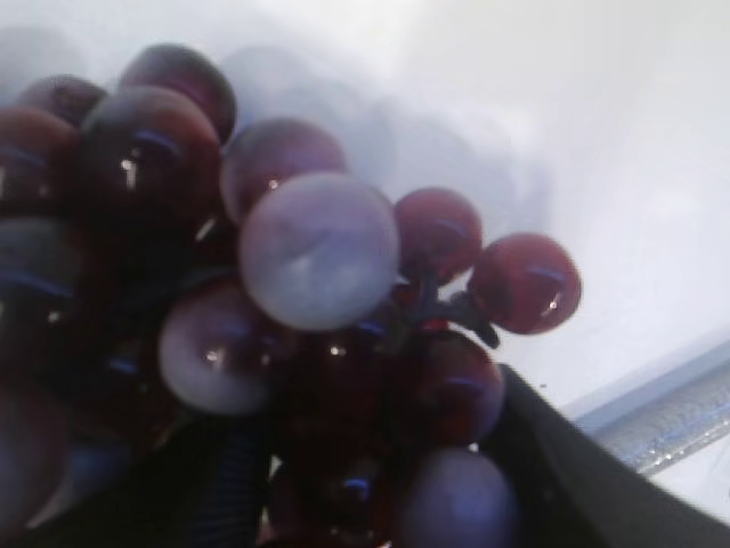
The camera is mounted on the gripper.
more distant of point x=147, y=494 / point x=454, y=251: Point x=454, y=251
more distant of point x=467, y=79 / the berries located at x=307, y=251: Point x=467, y=79
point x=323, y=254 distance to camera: 2.8 inches
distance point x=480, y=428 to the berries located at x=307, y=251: 1.7 inches
